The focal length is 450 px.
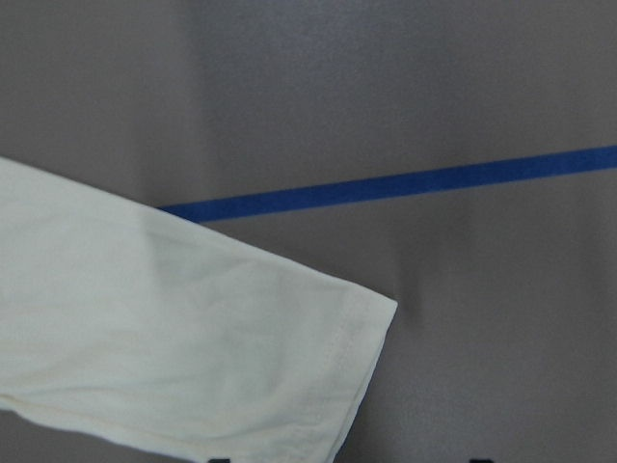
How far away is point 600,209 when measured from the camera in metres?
0.20

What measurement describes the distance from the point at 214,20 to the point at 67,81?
0.08 meters

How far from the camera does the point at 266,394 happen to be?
21.7cm

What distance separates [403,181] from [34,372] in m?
0.21

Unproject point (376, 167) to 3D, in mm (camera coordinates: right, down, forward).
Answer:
(31, -29, 208)

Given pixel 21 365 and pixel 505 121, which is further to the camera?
pixel 21 365

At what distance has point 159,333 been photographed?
0.717 ft

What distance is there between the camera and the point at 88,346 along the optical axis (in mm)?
222

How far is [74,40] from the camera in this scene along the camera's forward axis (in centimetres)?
21.4

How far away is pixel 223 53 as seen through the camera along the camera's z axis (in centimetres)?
20.9

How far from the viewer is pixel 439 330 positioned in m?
0.21

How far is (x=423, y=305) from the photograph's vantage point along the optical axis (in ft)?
0.69

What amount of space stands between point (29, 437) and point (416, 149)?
0.793 ft

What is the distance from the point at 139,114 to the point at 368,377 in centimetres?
16.7

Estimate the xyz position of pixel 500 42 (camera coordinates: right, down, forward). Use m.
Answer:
(0.086, -0.085, 0.201)

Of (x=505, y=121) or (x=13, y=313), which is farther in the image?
(x=13, y=313)

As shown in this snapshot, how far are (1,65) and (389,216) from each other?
0.20 metres

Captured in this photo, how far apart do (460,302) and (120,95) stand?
0.620 feet

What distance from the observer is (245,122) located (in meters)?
0.21

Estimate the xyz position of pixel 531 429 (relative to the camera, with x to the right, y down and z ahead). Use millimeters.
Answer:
(105, 94, 210)
